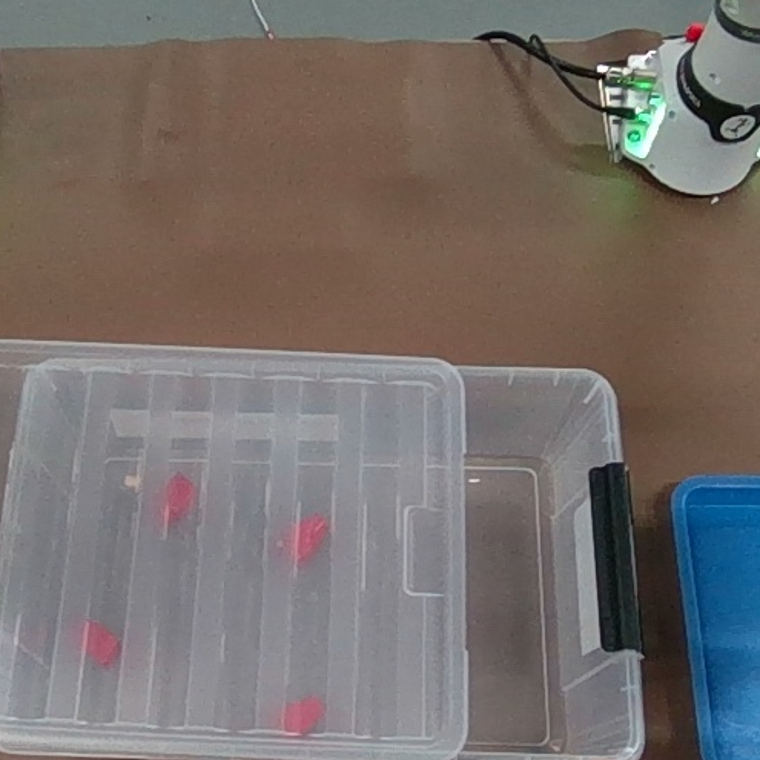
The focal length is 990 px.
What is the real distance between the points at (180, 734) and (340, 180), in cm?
76.9
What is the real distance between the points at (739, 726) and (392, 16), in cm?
206.8
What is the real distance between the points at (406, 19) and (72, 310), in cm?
167.9
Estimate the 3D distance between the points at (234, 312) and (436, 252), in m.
0.27
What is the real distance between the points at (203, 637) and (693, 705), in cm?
53.3
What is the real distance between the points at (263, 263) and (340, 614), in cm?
53.6
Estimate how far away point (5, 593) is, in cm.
92.2
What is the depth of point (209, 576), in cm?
93.3
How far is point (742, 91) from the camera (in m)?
1.12
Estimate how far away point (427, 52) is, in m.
1.38
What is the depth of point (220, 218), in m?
1.27
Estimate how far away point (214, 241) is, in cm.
126.6
